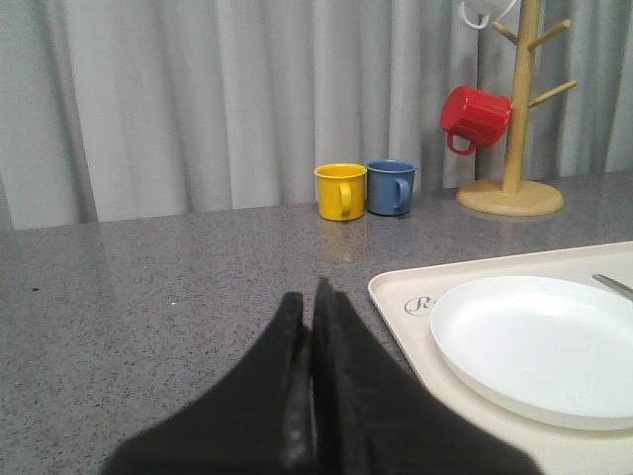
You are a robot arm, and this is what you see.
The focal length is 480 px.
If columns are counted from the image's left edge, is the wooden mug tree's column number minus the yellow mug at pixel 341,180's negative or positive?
positive

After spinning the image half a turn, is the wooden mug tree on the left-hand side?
yes

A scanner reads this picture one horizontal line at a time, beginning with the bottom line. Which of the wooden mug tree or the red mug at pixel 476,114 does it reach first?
the wooden mug tree

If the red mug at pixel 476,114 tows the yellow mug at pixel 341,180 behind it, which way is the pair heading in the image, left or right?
right

